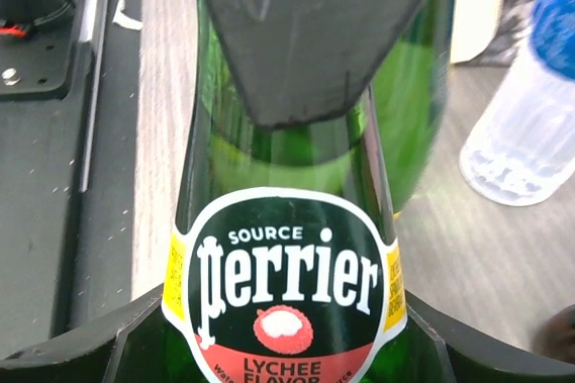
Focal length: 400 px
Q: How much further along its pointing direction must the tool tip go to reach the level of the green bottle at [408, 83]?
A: 0.052 m
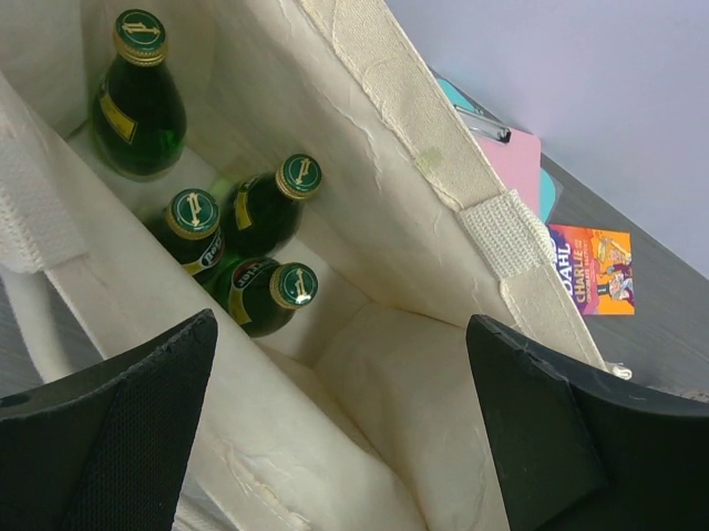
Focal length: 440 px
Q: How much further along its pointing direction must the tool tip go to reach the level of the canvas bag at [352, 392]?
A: 0.070 m
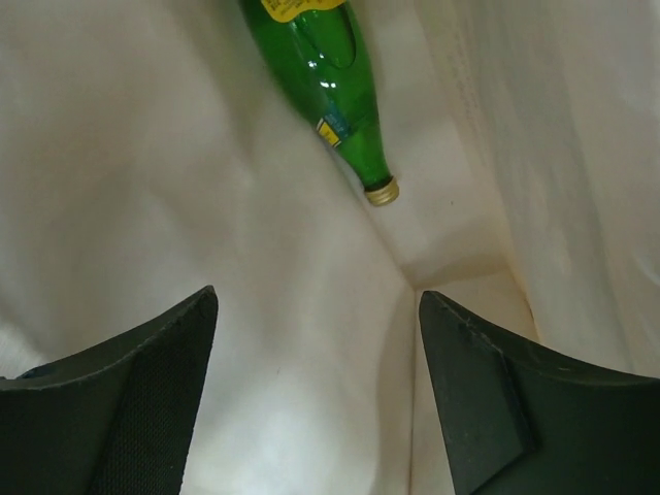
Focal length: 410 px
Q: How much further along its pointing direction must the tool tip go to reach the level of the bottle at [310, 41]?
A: 0.188 m
